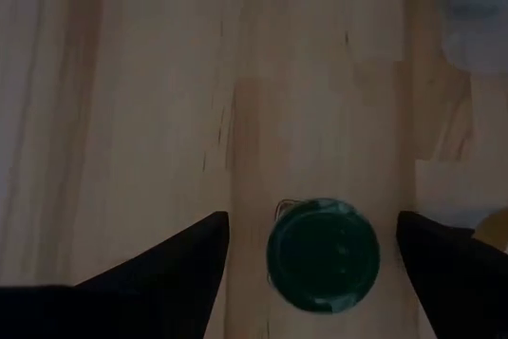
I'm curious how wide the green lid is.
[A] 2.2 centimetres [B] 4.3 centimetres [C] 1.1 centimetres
B
